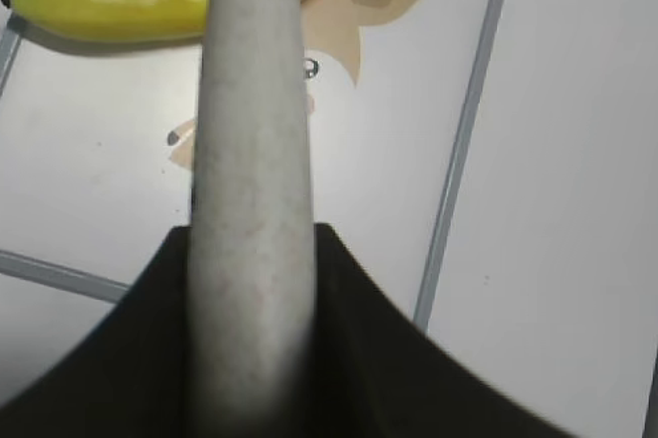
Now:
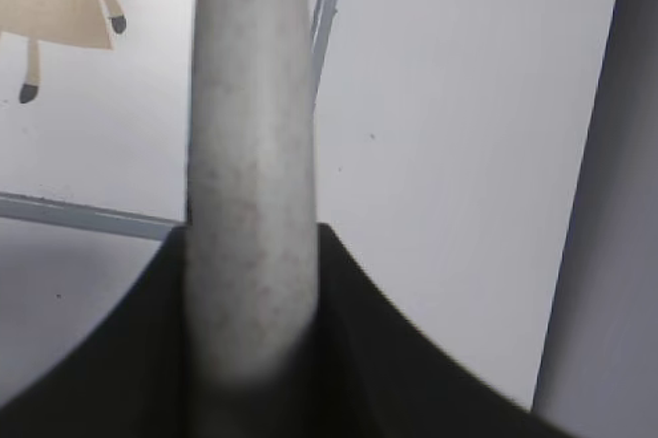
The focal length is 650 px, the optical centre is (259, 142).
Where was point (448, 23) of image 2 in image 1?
[548, 189]
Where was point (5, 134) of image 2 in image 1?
hidden
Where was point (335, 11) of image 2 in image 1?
[460, 176]
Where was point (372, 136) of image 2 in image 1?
[488, 277]
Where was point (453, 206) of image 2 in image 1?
[555, 341]
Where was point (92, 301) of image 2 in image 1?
hidden
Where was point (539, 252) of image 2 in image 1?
[628, 388]
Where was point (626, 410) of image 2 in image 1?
out of view
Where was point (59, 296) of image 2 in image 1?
hidden
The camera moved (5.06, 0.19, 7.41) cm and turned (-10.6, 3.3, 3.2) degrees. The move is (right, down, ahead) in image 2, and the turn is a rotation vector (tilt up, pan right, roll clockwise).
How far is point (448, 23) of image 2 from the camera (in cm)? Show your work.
Match in image 1: (548, 189)
Lens distortion: small
With the camera's turn undone = (548, 189) rotated by (10.6, -3.3, -3.2) degrees = (505, 54)
Parallax in x = 505 - 448 = 57 px
Pixels from centre = 505 - 259 = 246 px
Depth = (focal length * move right - pixels from centre * move ahead) / parallax = (650 * 5.06 - 246 * 7.41) / 57 = (3289 - 1822.86) / 57 = 1466.14 / 57 = 25.7 cm
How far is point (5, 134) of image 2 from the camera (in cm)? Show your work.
Match in image 1: hidden, so can't triangulate
Estimated depth: about 21.9 cm
